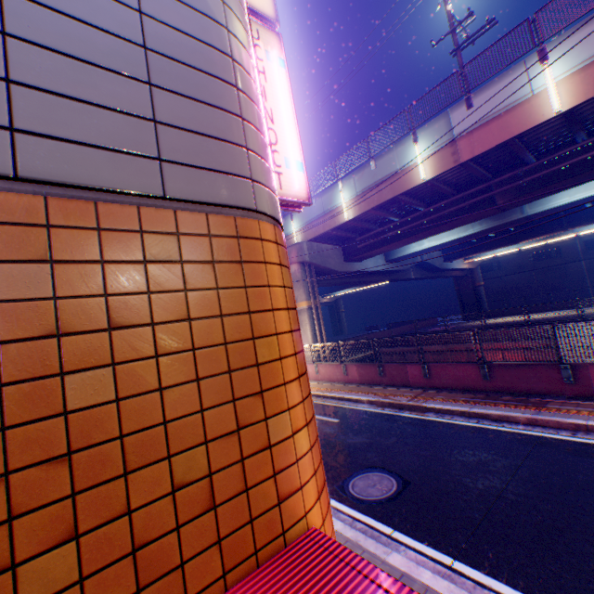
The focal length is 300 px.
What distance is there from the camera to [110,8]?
77.9 inches

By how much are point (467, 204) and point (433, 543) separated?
1572cm

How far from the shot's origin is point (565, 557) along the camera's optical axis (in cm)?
411

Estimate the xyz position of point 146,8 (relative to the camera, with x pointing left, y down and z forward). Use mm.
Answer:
(1085, -2073, 2137)

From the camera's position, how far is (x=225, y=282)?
214 cm

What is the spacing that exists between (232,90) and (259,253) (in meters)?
1.42

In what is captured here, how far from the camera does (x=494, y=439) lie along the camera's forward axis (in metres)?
7.73

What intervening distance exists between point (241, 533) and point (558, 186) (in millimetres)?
18309

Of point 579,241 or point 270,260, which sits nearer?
point 270,260

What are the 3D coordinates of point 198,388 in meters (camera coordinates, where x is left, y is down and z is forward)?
(0.63, 0.58, 1.89)

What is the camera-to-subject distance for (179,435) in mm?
1778

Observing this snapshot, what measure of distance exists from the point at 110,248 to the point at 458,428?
32.9 ft

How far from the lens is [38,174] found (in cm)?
158

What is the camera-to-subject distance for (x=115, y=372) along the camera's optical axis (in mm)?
1638

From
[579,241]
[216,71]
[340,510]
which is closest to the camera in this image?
[216,71]

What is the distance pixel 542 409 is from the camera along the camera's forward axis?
8.52 metres

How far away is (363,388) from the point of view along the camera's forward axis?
47.3 feet

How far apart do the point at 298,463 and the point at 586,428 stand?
29.3 ft

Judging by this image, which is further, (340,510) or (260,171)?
(340,510)

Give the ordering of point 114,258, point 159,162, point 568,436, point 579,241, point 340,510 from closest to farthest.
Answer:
point 114,258 < point 159,162 < point 340,510 < point 568,436 < point 579,241

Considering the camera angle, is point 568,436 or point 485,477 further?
point 568,436

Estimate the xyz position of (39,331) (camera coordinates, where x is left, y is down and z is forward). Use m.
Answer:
(1.28, 0.17, 1.47)

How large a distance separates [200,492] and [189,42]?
3217 mm
